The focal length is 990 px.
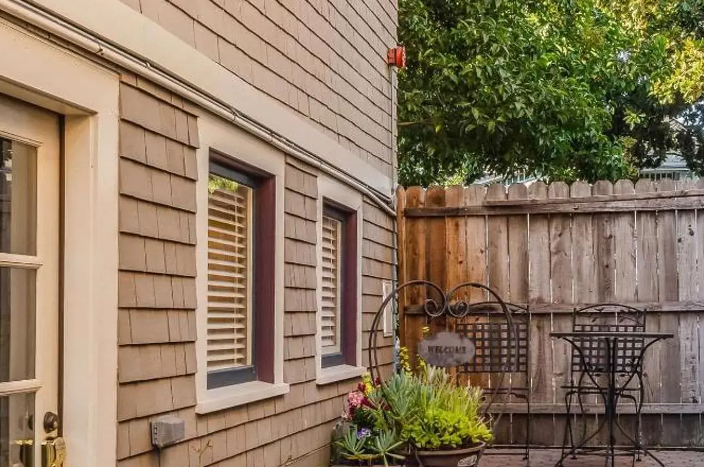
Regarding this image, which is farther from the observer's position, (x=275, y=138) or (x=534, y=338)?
(x=534, y=338)

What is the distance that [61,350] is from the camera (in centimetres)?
354

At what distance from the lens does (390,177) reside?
7.89 m

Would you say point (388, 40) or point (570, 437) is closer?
point (570, 437)

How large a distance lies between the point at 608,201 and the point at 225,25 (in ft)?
12.3

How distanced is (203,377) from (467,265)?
373 cm

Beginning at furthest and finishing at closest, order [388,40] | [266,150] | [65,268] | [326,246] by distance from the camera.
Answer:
[388,40] → [326,246] → [266,150] → [65,268]

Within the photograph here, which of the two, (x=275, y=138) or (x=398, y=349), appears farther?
(x=398, y=349)

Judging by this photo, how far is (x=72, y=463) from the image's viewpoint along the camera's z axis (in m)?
3.51

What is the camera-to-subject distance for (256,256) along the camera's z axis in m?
5.25

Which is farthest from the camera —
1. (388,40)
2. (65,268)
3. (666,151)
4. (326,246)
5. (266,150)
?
(666,151)

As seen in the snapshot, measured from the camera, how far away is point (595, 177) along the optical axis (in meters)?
13.9

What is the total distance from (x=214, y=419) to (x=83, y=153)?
143cm

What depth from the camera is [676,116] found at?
61.9ft

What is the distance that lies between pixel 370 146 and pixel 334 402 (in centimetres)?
204

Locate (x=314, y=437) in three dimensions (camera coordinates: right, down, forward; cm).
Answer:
(-22, 122, 588)

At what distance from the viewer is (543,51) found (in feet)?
35.7

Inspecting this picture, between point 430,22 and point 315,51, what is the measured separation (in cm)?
504

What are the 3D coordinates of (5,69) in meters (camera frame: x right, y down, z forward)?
(-1.00, -0.47, 3.12)

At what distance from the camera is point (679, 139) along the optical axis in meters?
19.0

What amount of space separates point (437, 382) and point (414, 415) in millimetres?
2774

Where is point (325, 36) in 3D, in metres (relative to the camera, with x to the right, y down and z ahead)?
(-0.15, -1.21, 6.33)

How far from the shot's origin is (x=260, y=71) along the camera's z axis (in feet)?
17.0
